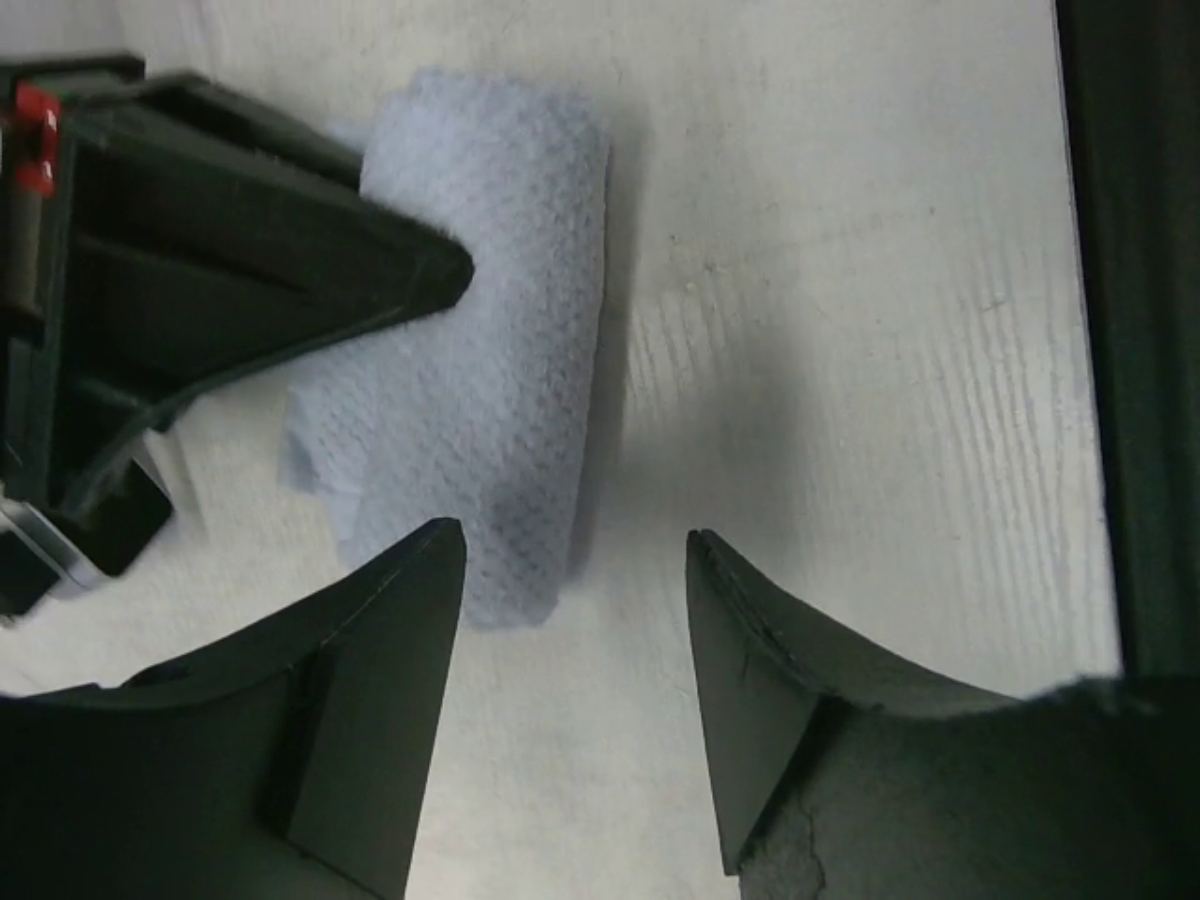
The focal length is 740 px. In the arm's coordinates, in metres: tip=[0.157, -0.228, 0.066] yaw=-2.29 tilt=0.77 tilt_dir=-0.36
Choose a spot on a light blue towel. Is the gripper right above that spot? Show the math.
Light blue towel: at (497, 359)
Spot straight below the gripper: (645, 489)
Gap right in the image ≈ -0.027 m
Gap up in the image ≈ 0.035 m
Image right, in the arm's axes = (cos(yaw), sin(yaw)) = (cos(-2.29), sin(-2.29)) = (-0.659, -0.752)
Image up, in the arm's axes = (-sin(yaw), cos(yaw)) = (0.752, -0.659)
Move = gap right × image right + gap up × image up = -0.027 × (-0.659, -0.752) + 0.035 × (0.752, -0.659) = (0.044, -0.003) m
Target = tip + move = (0.157, -0.228) + (0.044, -0.003) = (0.201, -0.231) m
Length of the move = √(0.044² + (-0.003)²) = 0.044 m
Lined up (within 0.02 m)? 0.044 ≥ 0.02, so no
